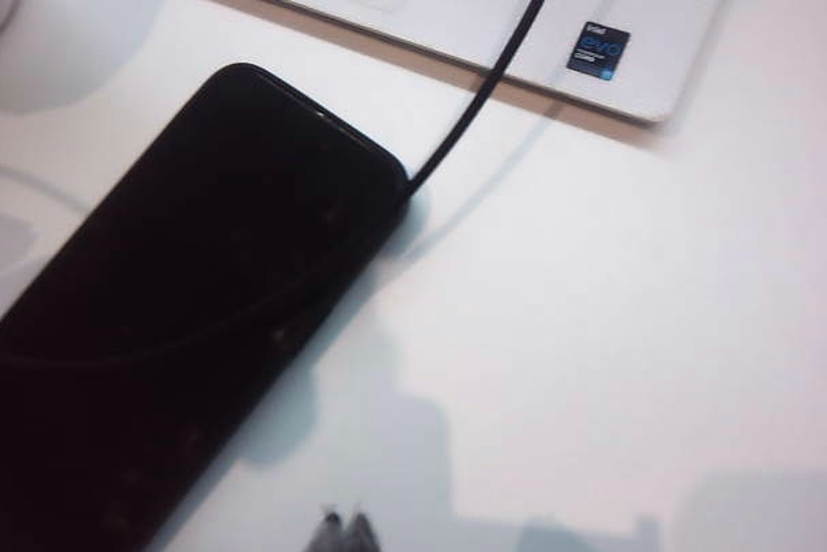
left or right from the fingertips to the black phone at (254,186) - left
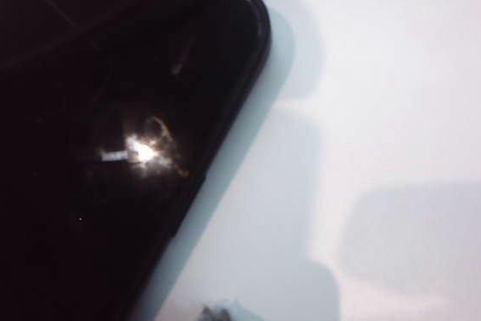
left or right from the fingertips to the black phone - left
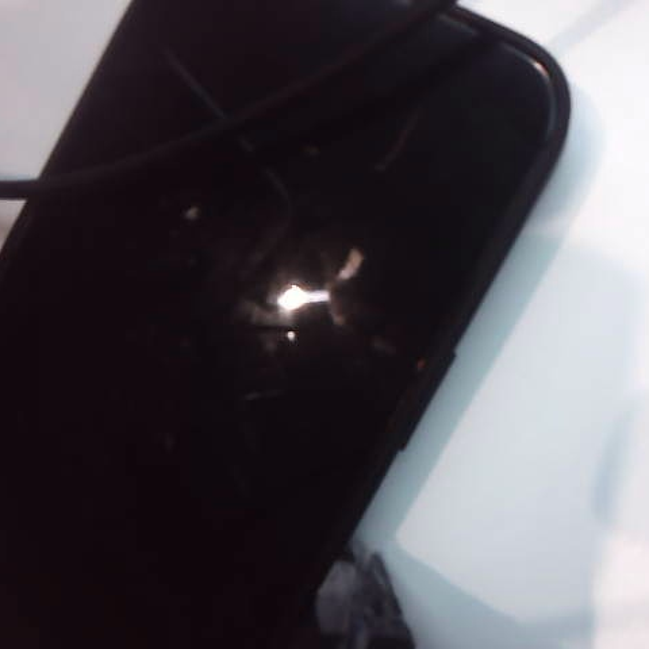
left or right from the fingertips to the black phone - left
